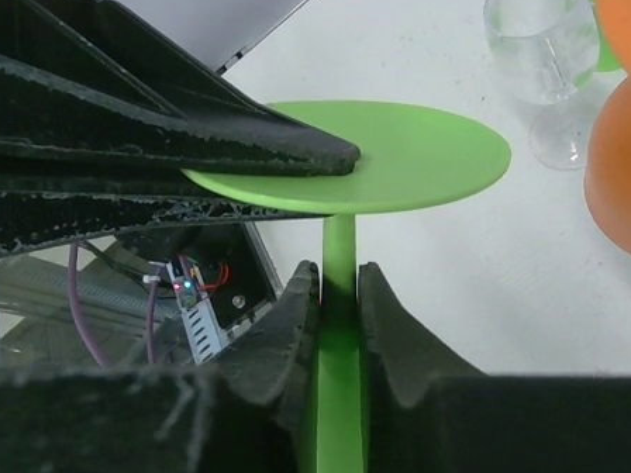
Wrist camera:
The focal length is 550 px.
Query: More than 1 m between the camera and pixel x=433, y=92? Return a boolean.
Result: False
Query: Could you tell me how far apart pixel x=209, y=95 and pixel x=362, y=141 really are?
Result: About 0.038 m
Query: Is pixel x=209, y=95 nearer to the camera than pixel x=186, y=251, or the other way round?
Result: Pixel x=209, y=95
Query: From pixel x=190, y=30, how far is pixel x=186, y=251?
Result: About 0.344 m
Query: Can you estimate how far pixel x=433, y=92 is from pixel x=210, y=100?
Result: About 0.459 m
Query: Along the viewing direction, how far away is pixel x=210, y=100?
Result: About 0.129 m
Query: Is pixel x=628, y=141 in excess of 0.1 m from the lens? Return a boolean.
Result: True
